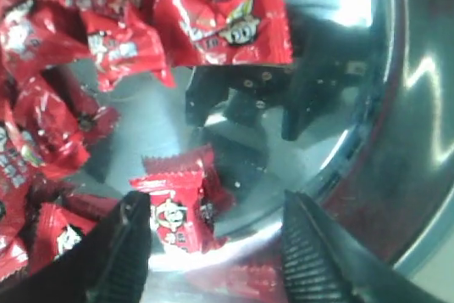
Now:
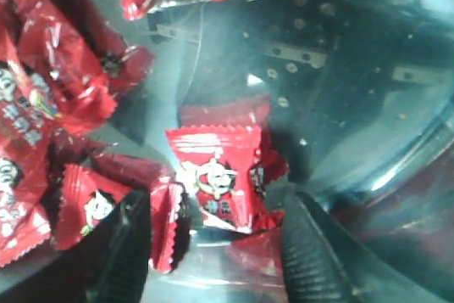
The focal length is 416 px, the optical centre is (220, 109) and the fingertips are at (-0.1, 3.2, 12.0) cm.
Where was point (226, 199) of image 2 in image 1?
[181, 231]
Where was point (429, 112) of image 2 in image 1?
[326, 163]
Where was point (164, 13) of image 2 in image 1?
[130, 87]
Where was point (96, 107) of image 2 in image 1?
[73, 157]
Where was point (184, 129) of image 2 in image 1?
[144, 177]
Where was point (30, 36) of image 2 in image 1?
[23, 103]
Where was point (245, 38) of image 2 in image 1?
[191, 106]
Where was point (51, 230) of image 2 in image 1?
[28, 258]
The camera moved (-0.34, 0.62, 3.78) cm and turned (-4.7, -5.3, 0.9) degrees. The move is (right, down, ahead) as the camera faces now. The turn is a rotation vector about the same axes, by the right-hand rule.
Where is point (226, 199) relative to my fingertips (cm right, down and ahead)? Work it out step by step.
Same point in image 1: (181, 231)
Lens distortion: small
With the camera's turn undone = (181, 231) rotated by (4.7, 5.3, -0.9) degrees = (222, 195)
Parallax in x = 222 - 226 = -4 px, too small to triangulate
Estimated depth: about 12.8 cm
Right of the camera = (x - centre x) * depth / focal length = (226 - 220) * 12.8 / 416 = 0.2 cm
Down from the camera = (y - centre y) * depth / focal length = (199 - 109) * 12.8 / 416 = 2.8 cm
From the fingertips = (right, down, depth) - fingertips = (0.2, 2.8, 12.8) - (-0.1, 3.2, 12.0) = (0.3, -0.4, 0.8) cm
Would the fingertips close on that exact spot? maybe
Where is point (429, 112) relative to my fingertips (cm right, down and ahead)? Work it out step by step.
Same point in image 1: (326, 163)
Lens distortion: small
With the camera's turn undone = (326, 163) rotated by (4.7, 5.3, -0.9) degrees = (368, 128)
Parallax in x = 368 - 429 = -61 px
Pixels from centre = 368 - 220 = 148 px
Depth = (focal length * move right - pixels from centre * move ahead) / parallax = (416 * (-0.34) - 148 * 3.78) / (-61) = (-141.44 - 559.44) / (-61) = -700.88 / (-61) = 11.5 cm
Right of the camera = (x - centre x) * depth / focal length = (429 - 220) * 11.5 / 416 = 5.8 cm
Down from the camera = (y - centre y) * depth / focal length = (112 - 109) * 11.5 / 416 = 0.1 cm
From the fingertips = (right, down, depth) - fingertips = (5.8, 0.1, 11.5) - (-0.1, 3.2, 12.0) = (5.9, -3.1, -0.5) cm
Would the fingertips close on that exact spot? no
